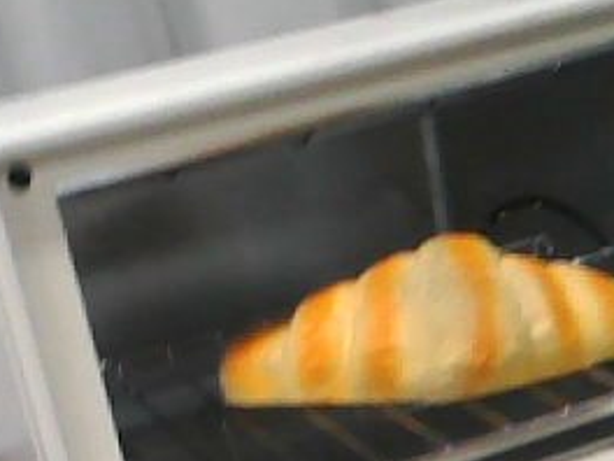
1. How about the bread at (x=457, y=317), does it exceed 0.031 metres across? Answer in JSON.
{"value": true}
